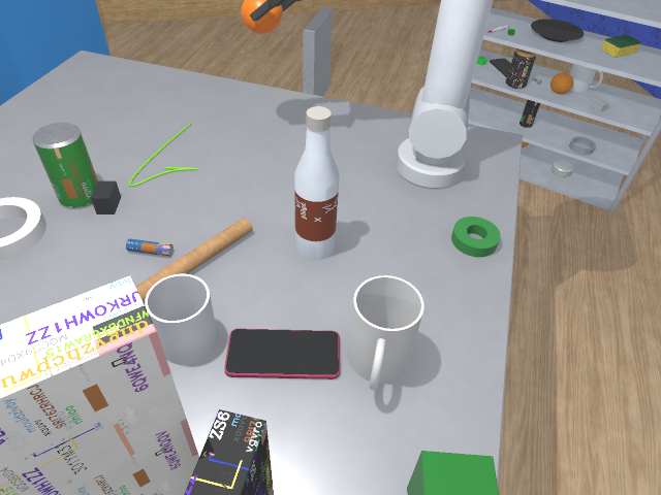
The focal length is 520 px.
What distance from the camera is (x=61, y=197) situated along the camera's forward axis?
2.674ft

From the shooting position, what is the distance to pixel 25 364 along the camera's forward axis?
295 mm

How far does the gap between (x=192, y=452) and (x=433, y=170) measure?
613 mm

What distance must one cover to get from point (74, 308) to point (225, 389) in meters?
0.33

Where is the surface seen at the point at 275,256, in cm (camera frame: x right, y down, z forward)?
(-8.3, 1.3, 77.7)

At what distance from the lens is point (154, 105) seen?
105.6 centimetres

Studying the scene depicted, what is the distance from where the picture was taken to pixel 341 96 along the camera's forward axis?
2.65 m

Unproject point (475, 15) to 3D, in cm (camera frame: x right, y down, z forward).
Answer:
(20.0, -31.9, 71.7)

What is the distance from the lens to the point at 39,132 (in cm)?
76.5

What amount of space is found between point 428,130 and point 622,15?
4.184 feet

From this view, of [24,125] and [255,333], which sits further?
[24,125]

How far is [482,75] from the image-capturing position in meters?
2.08

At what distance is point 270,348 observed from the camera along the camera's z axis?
2.150ft

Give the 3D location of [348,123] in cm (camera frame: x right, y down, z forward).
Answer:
(3.6, -24.9, 104.0)

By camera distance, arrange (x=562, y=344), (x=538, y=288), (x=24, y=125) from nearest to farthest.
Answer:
(x=24, y=125) → (x=562, y=344) → (x=538, y=288)

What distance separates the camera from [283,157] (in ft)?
3.12

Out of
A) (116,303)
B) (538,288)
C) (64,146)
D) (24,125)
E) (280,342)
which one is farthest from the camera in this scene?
(538,288)

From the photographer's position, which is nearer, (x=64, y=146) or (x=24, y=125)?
(x=64, y=146)

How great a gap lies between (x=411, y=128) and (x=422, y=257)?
0.702 ft

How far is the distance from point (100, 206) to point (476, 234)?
59.4 centimetres

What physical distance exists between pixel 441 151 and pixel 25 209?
658 mm

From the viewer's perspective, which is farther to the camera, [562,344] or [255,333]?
[562,344]

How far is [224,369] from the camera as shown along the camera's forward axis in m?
0.63
